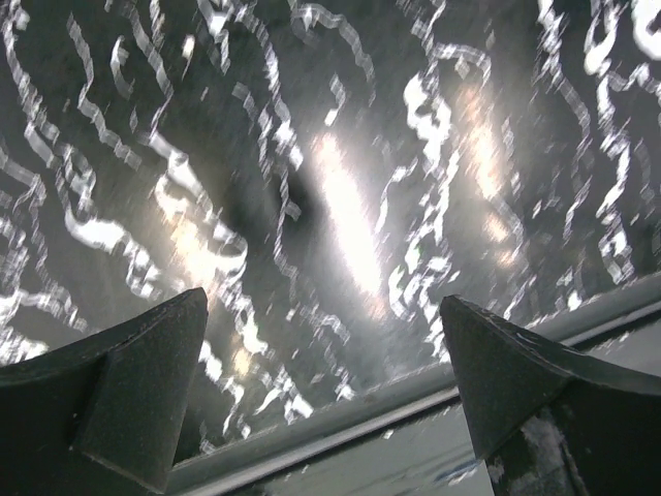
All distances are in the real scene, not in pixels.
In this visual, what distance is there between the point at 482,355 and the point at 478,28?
0.23 m

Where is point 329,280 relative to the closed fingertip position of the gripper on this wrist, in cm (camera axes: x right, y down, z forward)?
(0.0, 0.0, 12.8)

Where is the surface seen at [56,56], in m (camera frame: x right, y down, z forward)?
(-0.151, -0.107, 0.217)

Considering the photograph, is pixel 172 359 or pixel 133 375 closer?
pixel 133 375

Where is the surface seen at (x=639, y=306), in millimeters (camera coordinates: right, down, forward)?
(259, 46, 335)

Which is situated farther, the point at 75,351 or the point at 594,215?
the point at 594,215

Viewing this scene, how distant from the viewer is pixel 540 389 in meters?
0.08

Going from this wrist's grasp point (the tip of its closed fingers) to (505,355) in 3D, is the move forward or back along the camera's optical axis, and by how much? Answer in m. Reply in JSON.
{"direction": "back", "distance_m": 0.049}

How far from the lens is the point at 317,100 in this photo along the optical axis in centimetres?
24.7

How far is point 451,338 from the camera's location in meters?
0.14

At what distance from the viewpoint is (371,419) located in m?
0.31

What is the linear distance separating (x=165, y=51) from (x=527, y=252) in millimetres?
275

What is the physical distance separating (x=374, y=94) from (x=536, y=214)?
148 mm

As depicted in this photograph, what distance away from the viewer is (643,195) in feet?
1.00

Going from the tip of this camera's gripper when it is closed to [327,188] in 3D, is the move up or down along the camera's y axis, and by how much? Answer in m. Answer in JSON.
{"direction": "up", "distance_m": 0.060}

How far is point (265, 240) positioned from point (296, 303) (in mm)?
49

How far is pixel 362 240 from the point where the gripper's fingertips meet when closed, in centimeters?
12.9

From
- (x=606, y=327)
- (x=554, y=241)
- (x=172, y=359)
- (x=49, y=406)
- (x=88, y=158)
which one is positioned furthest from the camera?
(x=606, y=327)

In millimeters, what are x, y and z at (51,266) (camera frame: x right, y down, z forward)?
(-171, 9, 243)

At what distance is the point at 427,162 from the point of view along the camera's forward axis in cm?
26.8

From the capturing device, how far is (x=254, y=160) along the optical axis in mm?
249

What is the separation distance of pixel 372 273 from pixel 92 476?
0.718 ft

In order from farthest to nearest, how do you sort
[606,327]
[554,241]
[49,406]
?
1. [606,327]
2. [554,241]
3. [49,406]

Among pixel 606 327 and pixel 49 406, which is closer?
pixel 49 406

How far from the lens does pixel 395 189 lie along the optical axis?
269 millimetres

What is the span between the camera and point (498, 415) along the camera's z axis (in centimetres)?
10.4

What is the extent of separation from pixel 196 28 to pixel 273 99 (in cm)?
5.6
